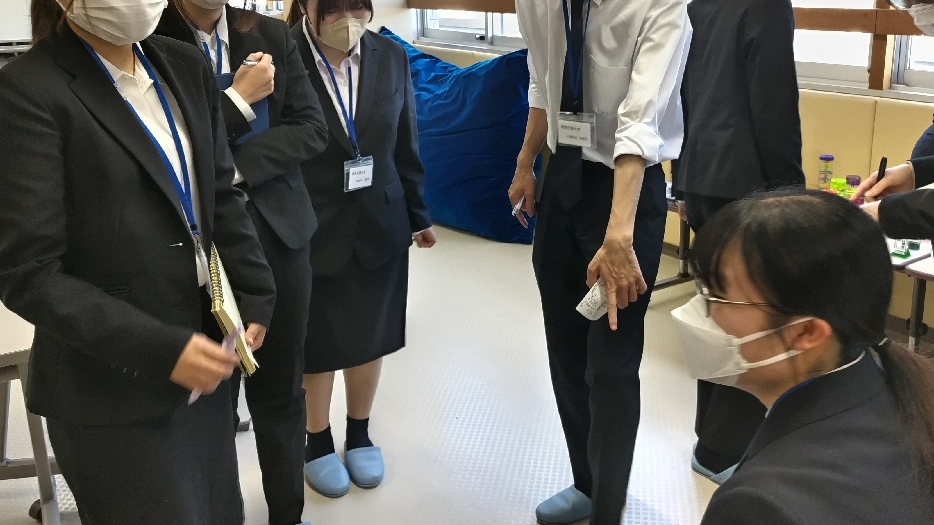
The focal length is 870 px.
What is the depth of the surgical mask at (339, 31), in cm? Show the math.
Endpoints: (316, 33), (364, 33)
Real size ≈ 11.4 cm
Size in pixels = 364 − 316 = 48 px
Depth = focal length × real size / size in pixels = 870 × 11.4 / 48 = 206.6 cm
